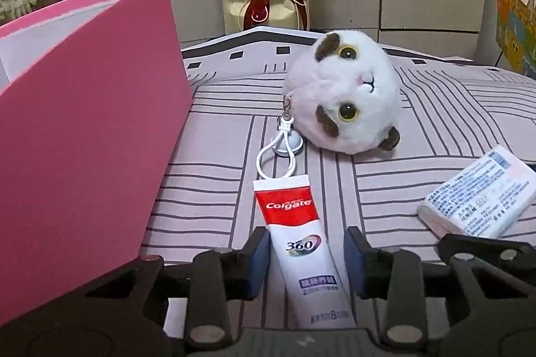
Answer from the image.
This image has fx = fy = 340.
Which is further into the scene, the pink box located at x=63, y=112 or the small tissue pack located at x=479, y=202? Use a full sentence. For the pink box located at x=63, y=112 versus the small tissue pack located at x=479, y=202, the deeper object is the small tissue pack.
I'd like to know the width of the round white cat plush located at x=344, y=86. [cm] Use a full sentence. Width-wise, the round white cat plush located at x=344, y=86 comes in at 6.5 centimetres.
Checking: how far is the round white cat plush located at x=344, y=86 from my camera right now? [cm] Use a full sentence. From where the picture was taken, the round white cat plush located at x=344, y=86 is about 17.8 centimetres away.
